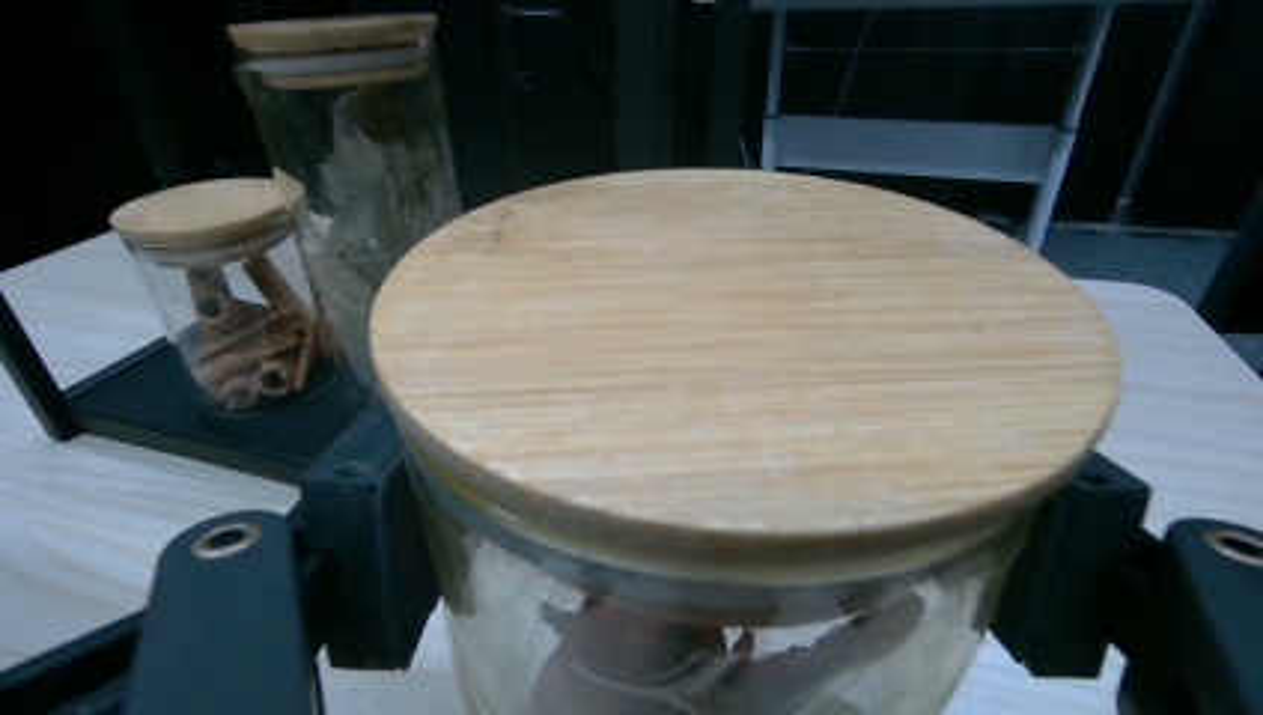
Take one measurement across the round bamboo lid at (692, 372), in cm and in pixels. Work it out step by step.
Physical size ≈ 6.8 cm
Endpoints: (374, 351), (1114, 400)
Size in pixels = √((1114 − 374)² + (400 − 351)²) = 742 px
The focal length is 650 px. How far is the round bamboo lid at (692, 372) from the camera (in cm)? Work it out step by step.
Depth = focal length × physical size ÷ size in pixels = 650 × 6.8 ÷ 742 = 6.0 cm
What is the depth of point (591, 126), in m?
2.049
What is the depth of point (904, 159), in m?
1.814
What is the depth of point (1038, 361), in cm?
6.2
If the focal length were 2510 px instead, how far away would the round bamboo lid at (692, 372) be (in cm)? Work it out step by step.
Depth = focal length × physical size ÷ size in pixels = 2510 × 6.8 ÷ 742 = 23.0 cm
